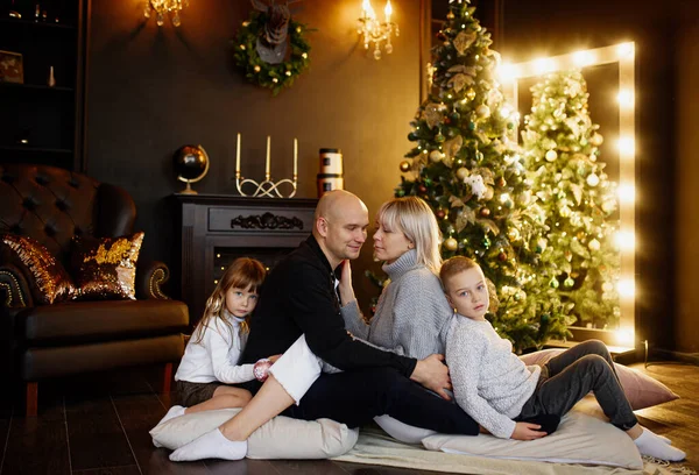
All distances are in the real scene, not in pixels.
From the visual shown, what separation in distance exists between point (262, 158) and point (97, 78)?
1.35 metres

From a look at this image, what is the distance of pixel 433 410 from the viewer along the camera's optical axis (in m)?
2.61

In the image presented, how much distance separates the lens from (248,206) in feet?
17.0

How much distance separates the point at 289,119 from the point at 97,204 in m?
1.80

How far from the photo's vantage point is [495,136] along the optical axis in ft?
15.8

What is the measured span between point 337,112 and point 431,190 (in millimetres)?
1545

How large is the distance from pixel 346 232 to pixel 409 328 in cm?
44

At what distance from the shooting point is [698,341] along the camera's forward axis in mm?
5078

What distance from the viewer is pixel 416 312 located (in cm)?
272

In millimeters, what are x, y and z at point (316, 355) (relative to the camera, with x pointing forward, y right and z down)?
(2617, -122, 433)

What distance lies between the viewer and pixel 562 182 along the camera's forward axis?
17.9 feet

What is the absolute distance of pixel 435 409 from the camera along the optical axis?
2.61 meters

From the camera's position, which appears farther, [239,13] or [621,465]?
[239,13]

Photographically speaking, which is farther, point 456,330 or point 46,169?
point 46,169

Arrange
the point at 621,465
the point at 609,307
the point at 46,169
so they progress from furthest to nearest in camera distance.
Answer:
the point at 609,307 > the point at 46,169 > the point at 621,465

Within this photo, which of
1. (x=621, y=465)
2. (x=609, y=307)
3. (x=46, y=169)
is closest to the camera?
(x=621, y=465)

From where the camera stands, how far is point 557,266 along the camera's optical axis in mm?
5438

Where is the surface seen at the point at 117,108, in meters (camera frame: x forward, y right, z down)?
(5.20, -1.69, -0.94)

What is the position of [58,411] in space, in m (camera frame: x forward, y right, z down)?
(3.44, -1.40, 0.84)

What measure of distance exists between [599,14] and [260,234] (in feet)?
10.2

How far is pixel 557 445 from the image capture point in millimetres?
2561

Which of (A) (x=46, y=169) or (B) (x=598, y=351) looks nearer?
(B) (x=598, y=351)

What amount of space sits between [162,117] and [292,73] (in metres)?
1.06
